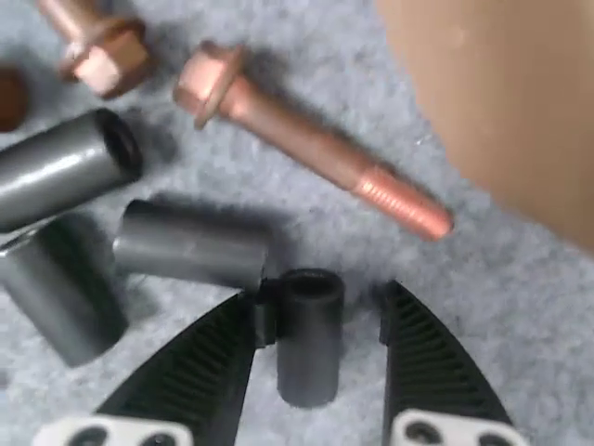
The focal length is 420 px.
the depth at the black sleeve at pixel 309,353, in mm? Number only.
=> 115
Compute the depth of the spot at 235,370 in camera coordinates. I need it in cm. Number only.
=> 9.6
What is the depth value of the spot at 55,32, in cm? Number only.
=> 9.3
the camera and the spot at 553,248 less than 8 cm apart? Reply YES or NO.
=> NO.
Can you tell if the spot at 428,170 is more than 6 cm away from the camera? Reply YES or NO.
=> YES.
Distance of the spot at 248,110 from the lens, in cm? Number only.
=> 9.5
